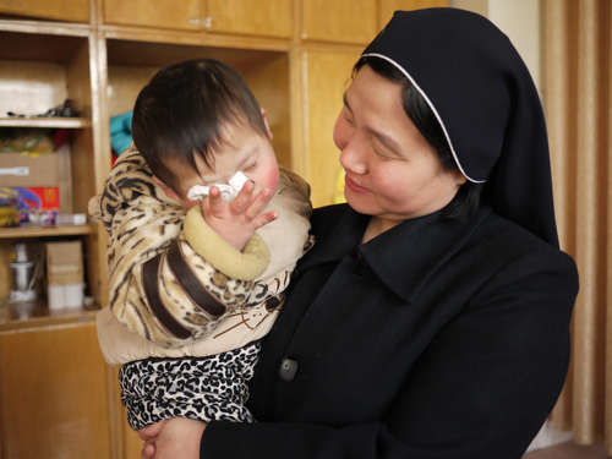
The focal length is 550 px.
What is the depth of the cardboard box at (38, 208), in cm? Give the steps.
Opposite edges: (15, 202), (59, 202)
Actual size: about 24.3 cm
Size in pixels = 59 - 15 = 44 px
Depth = focal length * actual size / size in pixels = 550 * 24.3 / 44 = 303.8 cm
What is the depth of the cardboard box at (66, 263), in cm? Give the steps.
Opposite edges: (64, 241), (64, 285)
Actual size: about 22.0 cm
Size in pixels = 285 - 241 = 44 px
Depth = focal length * actual size / size in pixels = 550 * 22.0 / 44 = 275.0 cm
